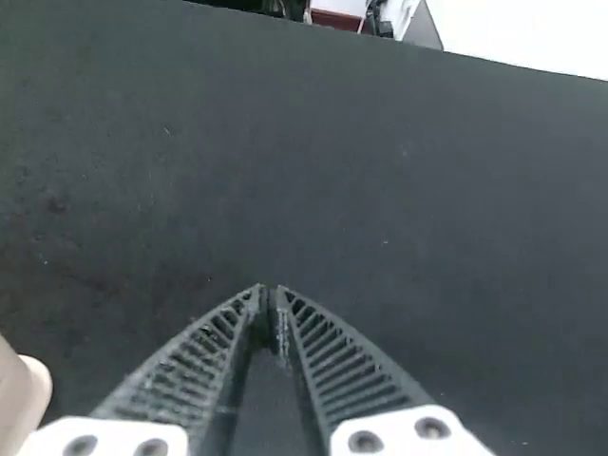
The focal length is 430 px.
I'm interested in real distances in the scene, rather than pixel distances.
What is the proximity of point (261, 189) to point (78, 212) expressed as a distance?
0.107 meters

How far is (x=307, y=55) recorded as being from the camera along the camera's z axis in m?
0.349

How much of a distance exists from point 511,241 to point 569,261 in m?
0.040

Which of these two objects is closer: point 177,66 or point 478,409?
point 478,409

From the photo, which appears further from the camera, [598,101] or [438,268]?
[598,101]

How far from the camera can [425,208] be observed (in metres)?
0.291

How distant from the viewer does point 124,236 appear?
0.244m

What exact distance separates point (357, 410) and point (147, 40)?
1.061 feet

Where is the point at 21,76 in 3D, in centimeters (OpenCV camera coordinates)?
(-18.7, -9.8, 29.1)

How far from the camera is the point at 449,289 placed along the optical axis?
10.32 inches

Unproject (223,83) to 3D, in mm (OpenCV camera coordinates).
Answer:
(-55, -102, 318)

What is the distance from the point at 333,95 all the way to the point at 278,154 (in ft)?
0.247

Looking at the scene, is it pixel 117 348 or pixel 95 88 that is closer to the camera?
pixel 117 348

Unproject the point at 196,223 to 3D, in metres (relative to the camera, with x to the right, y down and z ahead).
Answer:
(-0.061, 0.001, 0.256)

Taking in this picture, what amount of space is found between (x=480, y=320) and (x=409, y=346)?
4.9 centimetres

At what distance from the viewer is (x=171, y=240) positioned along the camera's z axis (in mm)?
247

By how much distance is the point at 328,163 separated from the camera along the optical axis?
11.66 inches

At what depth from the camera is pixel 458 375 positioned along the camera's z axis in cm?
23.6

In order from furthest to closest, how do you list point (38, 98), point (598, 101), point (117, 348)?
point (598, 101) → point (38, 98) → point (117, 348)

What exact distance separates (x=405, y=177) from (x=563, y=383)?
15.5 centimetres

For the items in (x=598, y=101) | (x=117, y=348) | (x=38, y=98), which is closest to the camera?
(x=117, y=348)

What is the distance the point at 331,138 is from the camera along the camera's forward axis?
1.012 feet

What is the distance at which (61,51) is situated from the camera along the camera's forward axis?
307 mm
